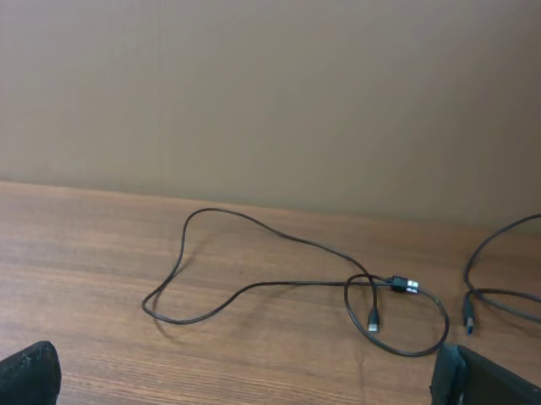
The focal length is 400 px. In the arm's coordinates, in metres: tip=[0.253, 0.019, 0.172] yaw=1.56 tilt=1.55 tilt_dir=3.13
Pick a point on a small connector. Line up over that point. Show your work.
Small connector: pixel (400, 285)
Spot straight below the gripper: below the picture
Error right in the picture ≈ 0.178 m
Error up in the picture ≈ 0.300 m
Picture right, in the arm's axes = (cos(yaw), sin(yaw)) = (cos(1.56), sin(1.56)) = (0.011, 1.000)
Picture up, in the arm's axes = (-sin(yaw), cos(yaw)) = (-1.000, 0.011)
Move = error right · picture right + error up · picture up = 0.178 · (0.011, 1.000) + 0.300 · (-1.000, 0.011) = (-0.298, 0.181) m
Target = tip + move = (0.253, 0.019) + (-0.298, 0.181) = (-0.045, 0.200) m
Distance to move = √((-0.298)² + 0.181²) = 0.349 m
Lined up before the move (within 0.02 m)? 0.349 ≥ 0.02, so no
